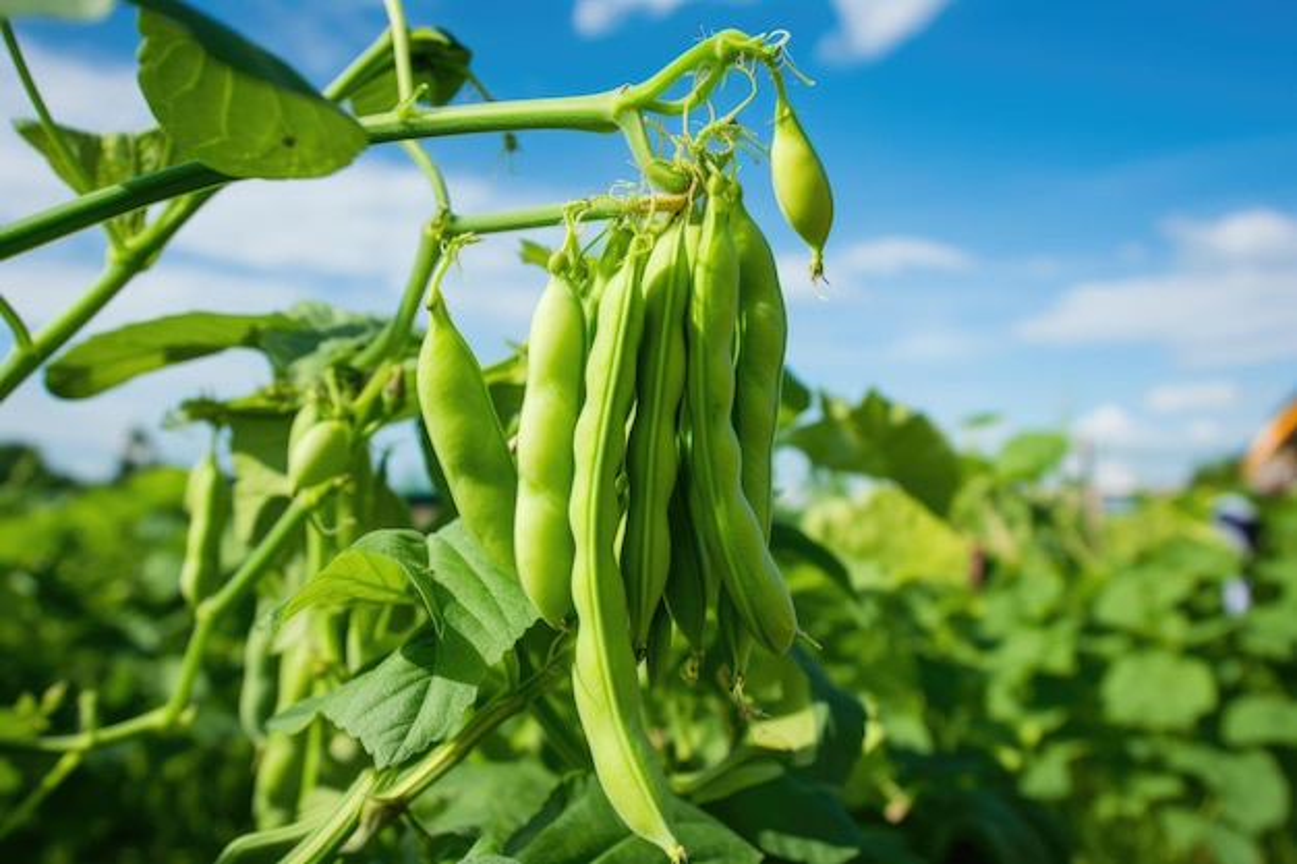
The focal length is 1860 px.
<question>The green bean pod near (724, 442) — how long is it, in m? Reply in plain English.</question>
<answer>Approximately 0.100m.</answer>
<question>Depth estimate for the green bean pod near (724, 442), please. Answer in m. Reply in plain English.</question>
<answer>About 0.402m.</answer>
